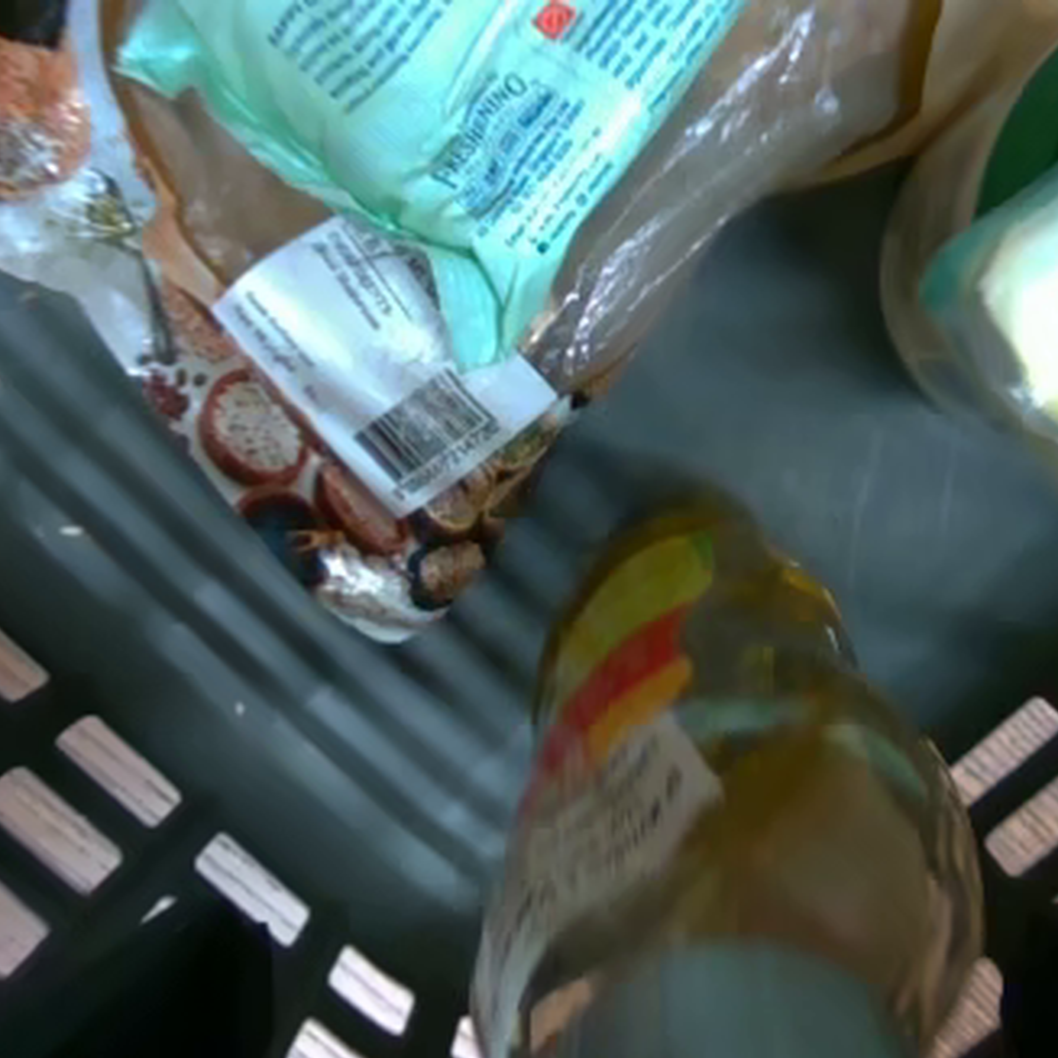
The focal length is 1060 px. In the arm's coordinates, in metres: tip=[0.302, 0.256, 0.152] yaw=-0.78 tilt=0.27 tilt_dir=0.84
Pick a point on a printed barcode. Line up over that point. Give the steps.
Printed barcode: at (438, 422)
Where the gripper would land: (615, 626)
Error right in the picture ≈ -0.031 m
Error up in the picture ≈ 0.044 m
Picture right, in the arm's axes = (cos(yaw), sin(yaw)) = (cos(-0.78), sin(-0.78)) = (0.711, -0.703)
Picture up, in the arm's axes = (-sin(yaw), cos(yaw)) = (0.703, 0.711)
Move = error right · picture right + error up · picture up = -0.031 · (0.711, -0.703) + 0.044 · (0.703, 0.711) = (0.009, 0.053) m
New position = tip + move = (0.302, 0.256) + (0.009, 0.053) = (0.311, 0.309) m
Distance to move = √(0.009² + 0.053²) = 0.054 m
Lined up before moving (within 0.02 m)? 0.054 ≥ 0.02, so no
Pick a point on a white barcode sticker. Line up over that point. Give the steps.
White barcode sticker: at (331, 318)
Where the gripper would land: (615, 626)
Error right in the picture ≈ -0.048 m
Error up in the picture ≈ 0.061 m
Picture right, in the arm's axes = (cos(yaw), sin(yaw)) = (cos(-0.78), sin(-0.78)) = (0.711, -0.703)
Picture up, in the arm's axes = (-sin(yaw), cos(yaw)) = (0.703, 0.711)
Move = error right · picture right + error up · picture up = -0.048 · (0.711, -0.703) + 0.061 · (0.703, 0.711) = (0.009, 0.077) m
New position = tip + move = (0.302, 0.256) + (0.009, 0.077) = (0.311, 0.333) m
Distance to move = √(0.009² + 0.077²) = 0.078 m
Lined up before moving (within 0.02 m)? 0.078 ≥ 0.02, so no
